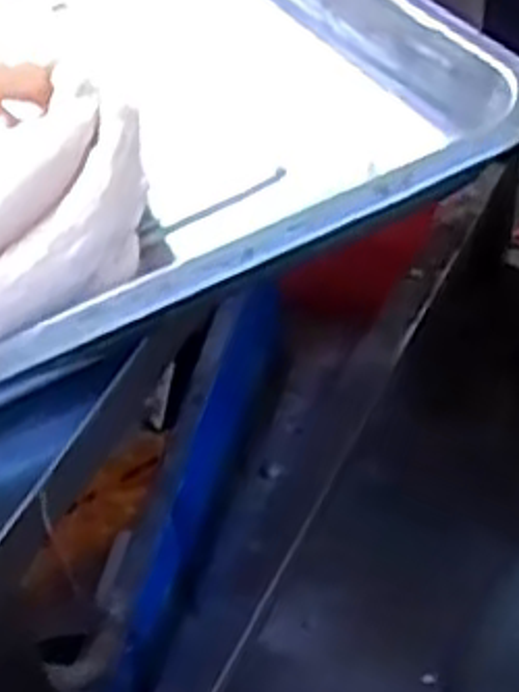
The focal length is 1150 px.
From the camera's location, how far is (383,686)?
2.846ft

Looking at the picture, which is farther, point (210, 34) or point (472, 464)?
point (472, 464)

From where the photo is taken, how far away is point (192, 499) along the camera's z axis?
841 millimetres

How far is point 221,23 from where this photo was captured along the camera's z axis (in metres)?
0.553

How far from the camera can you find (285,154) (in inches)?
21.47

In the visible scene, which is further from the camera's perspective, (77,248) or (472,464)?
(472,464)

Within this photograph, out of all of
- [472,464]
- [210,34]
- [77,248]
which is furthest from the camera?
[472,464]

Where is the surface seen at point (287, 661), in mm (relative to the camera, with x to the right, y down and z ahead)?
(22, 246, 876)

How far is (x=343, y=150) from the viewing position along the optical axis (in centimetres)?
51.0

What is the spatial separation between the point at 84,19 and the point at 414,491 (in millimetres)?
543

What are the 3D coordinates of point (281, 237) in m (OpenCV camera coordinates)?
(0.007, -0.034, 0.378)

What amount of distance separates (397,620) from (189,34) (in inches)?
20.70

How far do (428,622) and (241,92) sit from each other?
1.702 feet

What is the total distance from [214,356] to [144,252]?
0.357 meters

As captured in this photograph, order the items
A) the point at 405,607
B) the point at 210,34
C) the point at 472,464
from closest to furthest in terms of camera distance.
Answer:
the point at 210,34, the point at 405,607, the point at 472,464

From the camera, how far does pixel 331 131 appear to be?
51.5cm

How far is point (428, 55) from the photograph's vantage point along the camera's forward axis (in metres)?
0.463

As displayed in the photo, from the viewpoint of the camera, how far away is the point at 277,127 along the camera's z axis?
545 millimetres

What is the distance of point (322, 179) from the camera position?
1.734ft

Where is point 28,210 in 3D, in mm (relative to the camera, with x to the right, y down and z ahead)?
(-72, -41, 366)
